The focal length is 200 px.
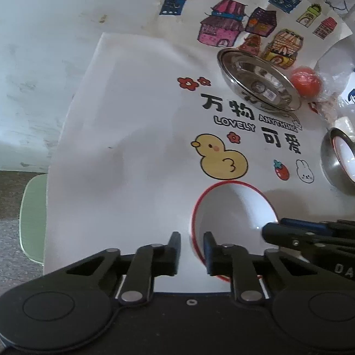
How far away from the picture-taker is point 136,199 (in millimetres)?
181

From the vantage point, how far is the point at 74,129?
0.640 ft

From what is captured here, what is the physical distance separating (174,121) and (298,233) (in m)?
0.177

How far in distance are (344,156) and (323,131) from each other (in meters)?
0.090

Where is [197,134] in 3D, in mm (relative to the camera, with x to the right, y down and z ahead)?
(22, -49, 233)

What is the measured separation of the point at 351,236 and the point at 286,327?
0.153m

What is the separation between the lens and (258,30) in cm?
29.0

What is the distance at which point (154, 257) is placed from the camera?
96mm

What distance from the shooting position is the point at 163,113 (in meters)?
0.235

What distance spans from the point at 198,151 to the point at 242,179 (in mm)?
59

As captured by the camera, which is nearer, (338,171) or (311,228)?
(311,228)

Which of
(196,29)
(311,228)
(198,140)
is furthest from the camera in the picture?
(196,29)

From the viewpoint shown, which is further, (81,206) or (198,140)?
(198,140)

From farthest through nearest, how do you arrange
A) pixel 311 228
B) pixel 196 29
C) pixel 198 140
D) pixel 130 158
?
pixel 196 29
pixel 198 140
pixel 130 158
pixel 311 228

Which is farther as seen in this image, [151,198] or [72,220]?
[151,198]

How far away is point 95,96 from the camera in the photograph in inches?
8.71

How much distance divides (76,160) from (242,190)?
15.6cm

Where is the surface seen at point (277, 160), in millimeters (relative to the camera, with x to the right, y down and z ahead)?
(137, -25, 255)

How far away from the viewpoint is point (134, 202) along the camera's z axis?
0.179 m

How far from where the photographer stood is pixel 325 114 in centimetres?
33.5

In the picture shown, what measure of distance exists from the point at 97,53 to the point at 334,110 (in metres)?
0.459

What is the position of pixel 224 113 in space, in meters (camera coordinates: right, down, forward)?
(0.062, -0.088, 0.265)

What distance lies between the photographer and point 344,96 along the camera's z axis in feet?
1.090
